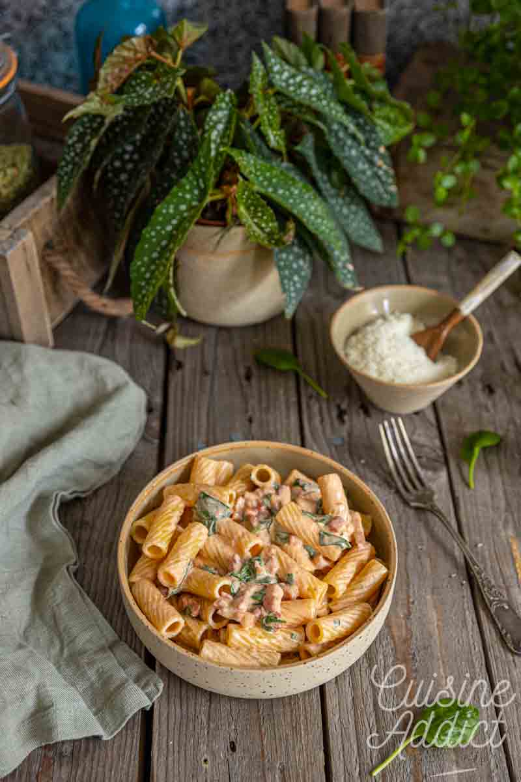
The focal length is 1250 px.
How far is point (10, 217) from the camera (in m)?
0.927
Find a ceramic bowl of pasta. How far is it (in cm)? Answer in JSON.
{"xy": [256, 567], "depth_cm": 77.0}
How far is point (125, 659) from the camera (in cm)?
78.0
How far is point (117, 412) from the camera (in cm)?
89.8
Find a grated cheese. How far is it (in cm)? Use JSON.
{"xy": [395, 352], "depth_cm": 93.5}
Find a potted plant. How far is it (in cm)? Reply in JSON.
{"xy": [233, 173], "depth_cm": 92.6}
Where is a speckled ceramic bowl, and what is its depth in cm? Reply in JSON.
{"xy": [282, 672], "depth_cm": 72.3}
